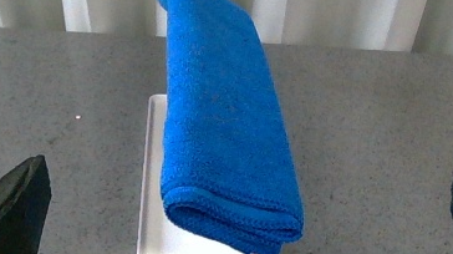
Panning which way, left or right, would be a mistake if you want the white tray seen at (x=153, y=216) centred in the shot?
Right.

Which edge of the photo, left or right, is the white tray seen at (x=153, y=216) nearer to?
Left.

